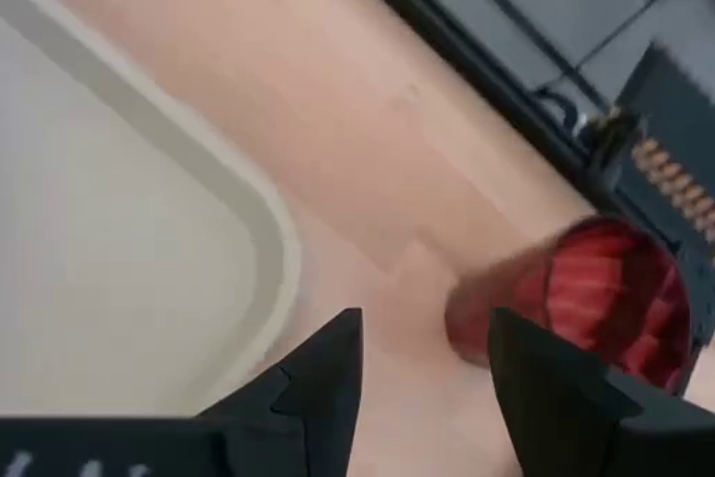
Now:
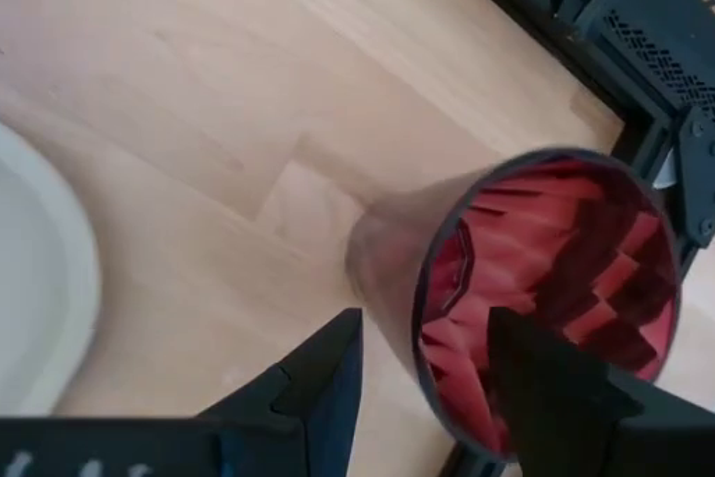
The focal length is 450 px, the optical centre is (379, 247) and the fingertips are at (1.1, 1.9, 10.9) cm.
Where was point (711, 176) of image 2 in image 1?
[703, 293]
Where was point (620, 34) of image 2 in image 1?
[632, 190]
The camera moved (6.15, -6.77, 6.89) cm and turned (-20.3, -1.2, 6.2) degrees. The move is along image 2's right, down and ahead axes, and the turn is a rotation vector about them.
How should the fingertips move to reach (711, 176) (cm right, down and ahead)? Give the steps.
In image 1: (703, 293)
Lens distortion: small
With the camera's turn undone = (703, 293) rotated by (20.3, 1.2, -6.2) degrees = (726, 92)
Parallax in y = 92 - 176 = -84 px
Pixels from centre = 92 - 247 = -155 px
Depth = (focal length * move down - pixels from centre * move ahead) / parallax = (450 * (-6.77) - (-155) * 6.89) / (-84) = (-3046.5 - (-1067.95)) / (-84) = -1978.55 / (-84) = 23.6 cm
Right of the camera ≈ 17.6 cm
Down from the camera ≈ -3.8 cm
From the fingertips = (right, down, depth) - fingertips = (17.6, -3.8, 23.6) - (1.1, 1.9, 10.9) = (16.5, -5.7, 12.7) cm
If I closed now, would that point be between the fingertips? no
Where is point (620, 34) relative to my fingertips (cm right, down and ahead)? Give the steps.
In image 1: (632, 190)
Lens distortion: small
With the camera's turn undone = (632, 190) rotated by (20.3, 1.2, -6.2) degrees = (661, -23)
Parallax in y = -23 - 34 = -57 px
Pixels from centre = -23 - 247 = -270 px
Depth = (focal length * move down - pixels from centre * move ahead) / parallax = (450 * (-6.77) - (-270) * 6.89) / (-57) = (-3046.5 - (-1860.3)) / (-57) = -1186.2 / (-57) = 20.8 cm
Right of the camera ≈ 11.2 cm
Down from the camera ≈ -10.0 cm
From the fingertips = (right, down, depth) - fingertips = (11.2, -10.0, 20.8) - (1.1, 1.9, 10.9) = (10.1, -11.9, 9.9) cm
If I closed now, would that point be between the fingertips? no
